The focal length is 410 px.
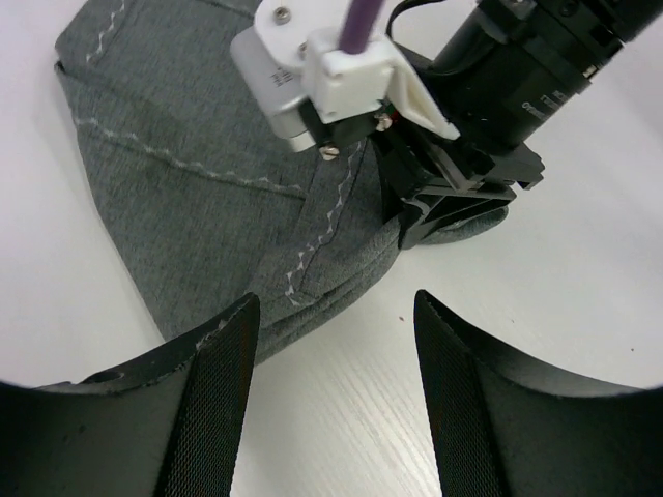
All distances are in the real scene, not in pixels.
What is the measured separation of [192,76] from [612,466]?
0.34 m

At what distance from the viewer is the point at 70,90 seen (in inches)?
11.13

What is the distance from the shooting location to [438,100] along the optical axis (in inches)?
6.93

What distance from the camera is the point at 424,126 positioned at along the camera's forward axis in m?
0.15

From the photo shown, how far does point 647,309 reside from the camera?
31.3cm

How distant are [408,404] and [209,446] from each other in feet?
0.58

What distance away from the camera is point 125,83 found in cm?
29.4

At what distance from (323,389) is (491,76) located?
187 mm

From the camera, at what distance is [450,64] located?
17.7 cm

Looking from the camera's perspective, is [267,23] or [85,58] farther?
[85,58]

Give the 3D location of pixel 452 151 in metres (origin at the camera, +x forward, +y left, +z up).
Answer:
(0.160, -0.046, 0.039)

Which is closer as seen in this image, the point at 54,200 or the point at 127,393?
the point at 127,393

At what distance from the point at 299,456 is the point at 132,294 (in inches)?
5.34

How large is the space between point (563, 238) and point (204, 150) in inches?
11.15

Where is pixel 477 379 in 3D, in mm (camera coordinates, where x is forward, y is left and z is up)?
(81, -28, -26)

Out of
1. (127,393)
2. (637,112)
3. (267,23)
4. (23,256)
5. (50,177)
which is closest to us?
(127,393)

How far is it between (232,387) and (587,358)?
0.27m

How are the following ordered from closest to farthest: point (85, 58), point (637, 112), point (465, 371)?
point (465, 371)
point (85, 58)
point (637, 112)

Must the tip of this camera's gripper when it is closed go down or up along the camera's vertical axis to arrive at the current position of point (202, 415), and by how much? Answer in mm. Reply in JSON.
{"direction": "down", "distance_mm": 18}

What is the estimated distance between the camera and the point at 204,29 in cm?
32.8

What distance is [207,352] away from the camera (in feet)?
0.31

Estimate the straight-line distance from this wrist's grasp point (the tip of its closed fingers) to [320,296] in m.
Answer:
0.09

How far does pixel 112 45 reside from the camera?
304 mm

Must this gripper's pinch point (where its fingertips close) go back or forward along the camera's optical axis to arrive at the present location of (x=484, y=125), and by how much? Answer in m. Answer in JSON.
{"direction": "forward", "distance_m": 0.024}

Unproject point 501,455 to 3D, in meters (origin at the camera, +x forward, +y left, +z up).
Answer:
(0.069, -0.028, -0.035)

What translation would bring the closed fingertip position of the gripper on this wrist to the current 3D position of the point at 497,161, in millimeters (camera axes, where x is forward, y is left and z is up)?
(14, -66, 55)
